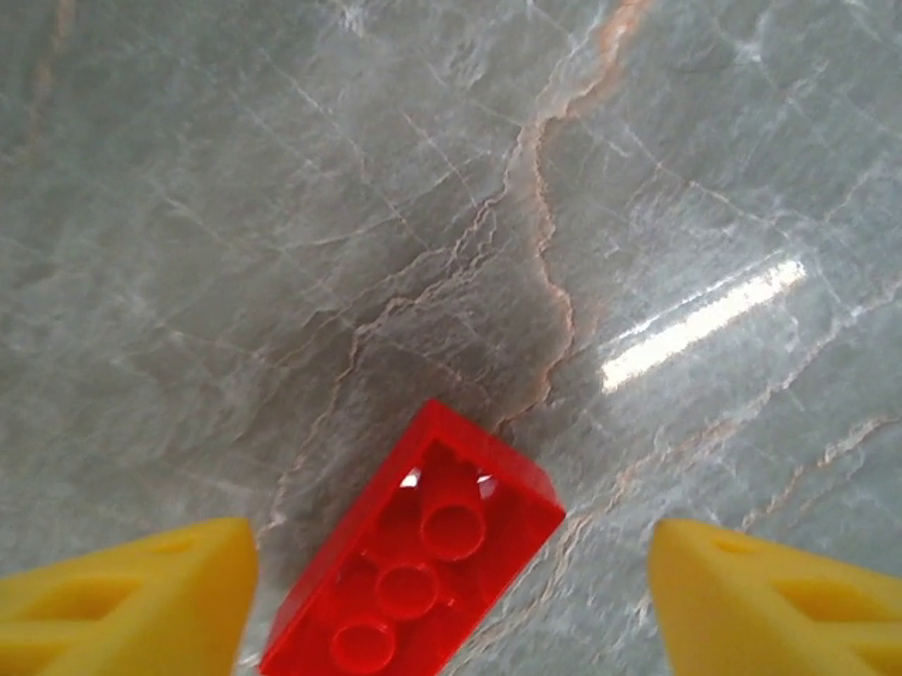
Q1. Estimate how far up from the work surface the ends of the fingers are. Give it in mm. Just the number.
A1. 34

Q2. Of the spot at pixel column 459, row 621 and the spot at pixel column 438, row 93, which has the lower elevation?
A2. spot at pixel column 438, row 93

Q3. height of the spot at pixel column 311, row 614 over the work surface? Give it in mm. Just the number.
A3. 21

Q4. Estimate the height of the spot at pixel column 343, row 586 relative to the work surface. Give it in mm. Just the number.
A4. 20

